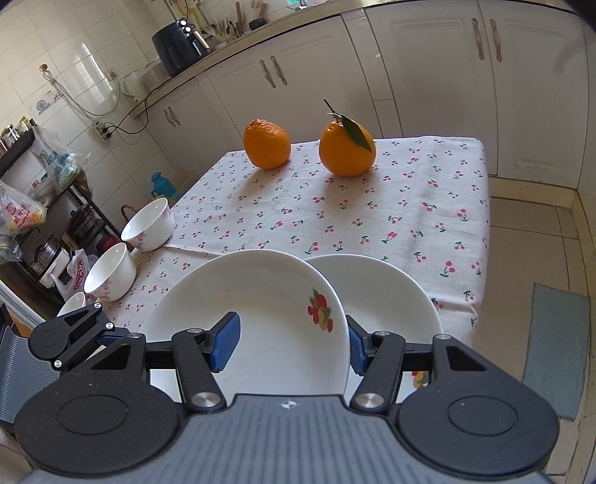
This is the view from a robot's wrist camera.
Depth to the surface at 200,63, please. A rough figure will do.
102 cm
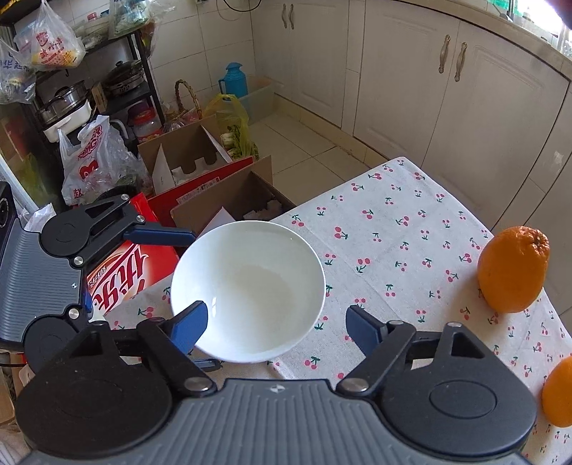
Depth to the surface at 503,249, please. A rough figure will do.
18 cm
